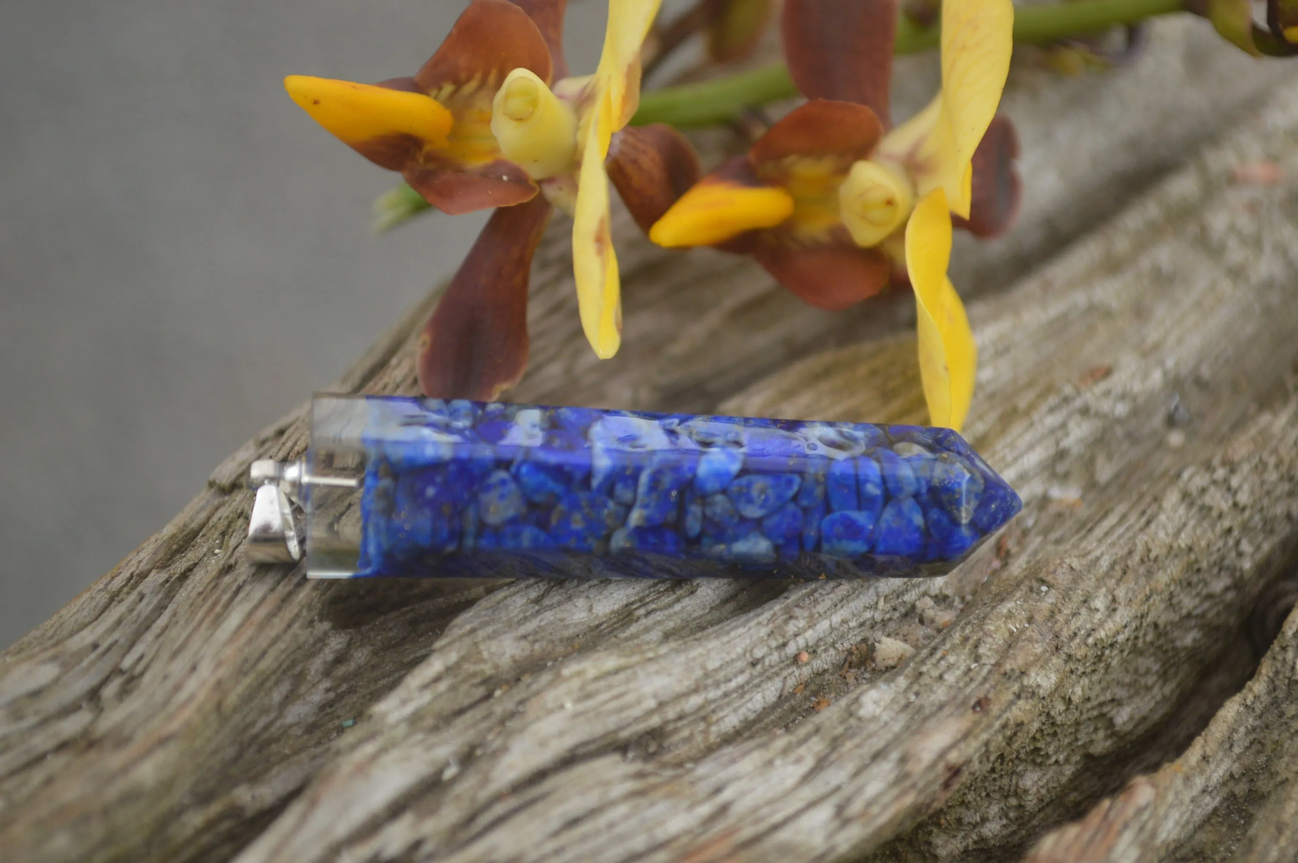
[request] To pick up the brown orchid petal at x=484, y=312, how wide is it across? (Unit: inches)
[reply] Around 0.3 in
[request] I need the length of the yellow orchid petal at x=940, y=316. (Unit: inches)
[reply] Around 0.8 in
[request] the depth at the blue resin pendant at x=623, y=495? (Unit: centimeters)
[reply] Around 10.1 cm
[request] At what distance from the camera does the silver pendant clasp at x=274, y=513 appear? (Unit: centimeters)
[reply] Around 10.2 cm
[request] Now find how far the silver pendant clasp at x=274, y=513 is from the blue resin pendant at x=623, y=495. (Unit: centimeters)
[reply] Around 2.9 cm
